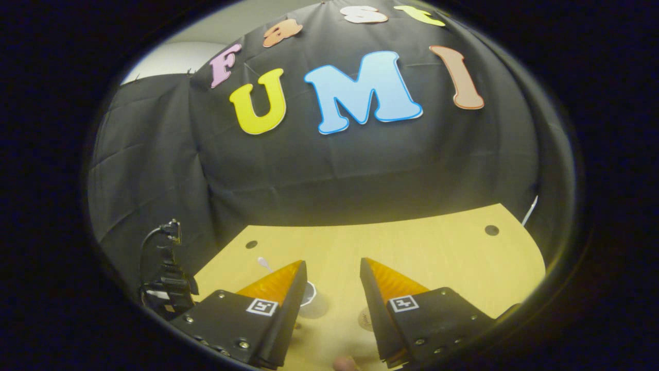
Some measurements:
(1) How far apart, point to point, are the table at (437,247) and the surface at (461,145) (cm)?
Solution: approx. 36.0 centimeters
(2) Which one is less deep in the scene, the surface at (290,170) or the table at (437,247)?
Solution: the table at (437,247)
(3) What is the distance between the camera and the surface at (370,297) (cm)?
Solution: approx. 8.9 centimeters
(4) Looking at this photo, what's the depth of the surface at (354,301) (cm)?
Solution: approx. 26.0 centimeters
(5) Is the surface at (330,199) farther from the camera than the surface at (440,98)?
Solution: yes
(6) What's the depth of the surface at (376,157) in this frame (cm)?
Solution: approx. 50.9 centimeters
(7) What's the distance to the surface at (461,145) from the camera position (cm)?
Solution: approx. 38.2 centimeters
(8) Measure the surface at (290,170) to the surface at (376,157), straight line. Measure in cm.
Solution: approx. 33.4 centimeters
